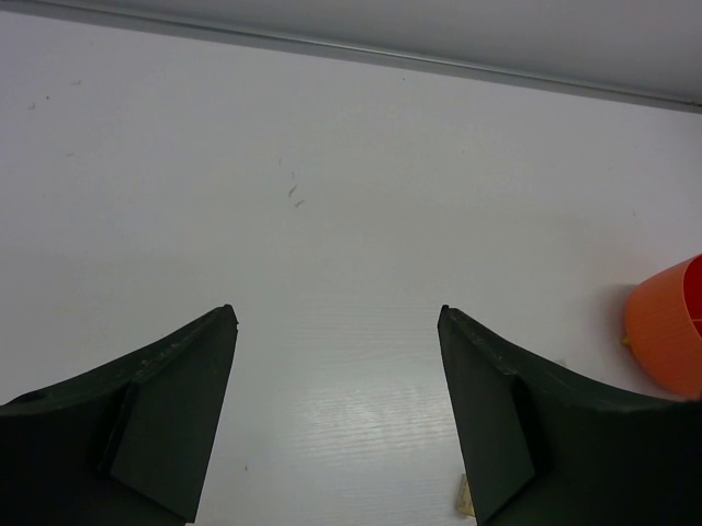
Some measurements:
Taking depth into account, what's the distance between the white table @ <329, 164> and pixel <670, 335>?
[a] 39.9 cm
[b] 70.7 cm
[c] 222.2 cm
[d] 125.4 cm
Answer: a
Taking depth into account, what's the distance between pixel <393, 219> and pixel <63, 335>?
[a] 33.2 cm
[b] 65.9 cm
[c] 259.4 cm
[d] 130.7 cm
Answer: a
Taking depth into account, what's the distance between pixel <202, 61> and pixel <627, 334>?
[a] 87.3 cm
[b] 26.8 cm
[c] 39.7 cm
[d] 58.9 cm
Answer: d
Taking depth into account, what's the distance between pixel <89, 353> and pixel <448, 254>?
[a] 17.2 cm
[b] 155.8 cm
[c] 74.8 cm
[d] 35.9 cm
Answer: d
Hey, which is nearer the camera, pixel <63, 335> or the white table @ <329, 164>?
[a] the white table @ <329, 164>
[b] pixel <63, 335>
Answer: b
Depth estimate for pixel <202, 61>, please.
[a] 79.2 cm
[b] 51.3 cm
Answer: b
